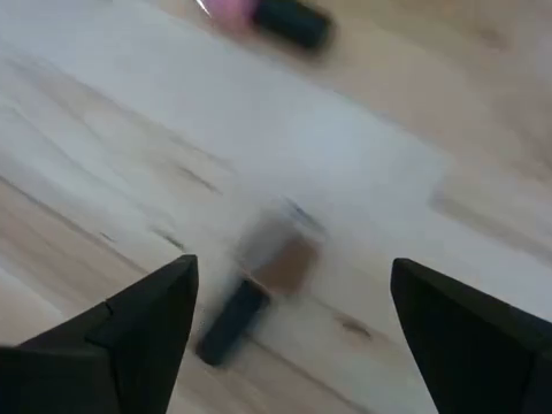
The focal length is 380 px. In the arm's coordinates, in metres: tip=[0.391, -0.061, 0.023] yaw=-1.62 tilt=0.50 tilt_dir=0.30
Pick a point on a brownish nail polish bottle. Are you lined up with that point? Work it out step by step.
Brownish nail polish bottle: pixel (262, 286)
Where the gripper would land: (304, 268)
Offset right in the picture ≈ -0.017 m
Offset up in the picture ≈ -0.007 m
Picture right, in the arm's axes = (cos(yaw), sin(yaw)) = (cos(-1.62), sin(-1.62)) = (-0.049, -0.999)
Picture up, in the arm's axes = (-sin(yaw), cos(yaw)) = (0.999, -0.049)
Move = offset right × picture right + offset up × picture up = -0.017 × (-0.049, -0.999) + (-0.007) × (0.999, -0.049) = (-0.006, 0.017) m
Goal = tip + move = (0.391, -0.061) + (-0.006, 0.017) = (0.385, -0.044) m
Length of the move = √((-0.006)² + 0.017²) = 0.018 m
Lined up (within 0.02 m)? 0.018 < 0.02, so yes
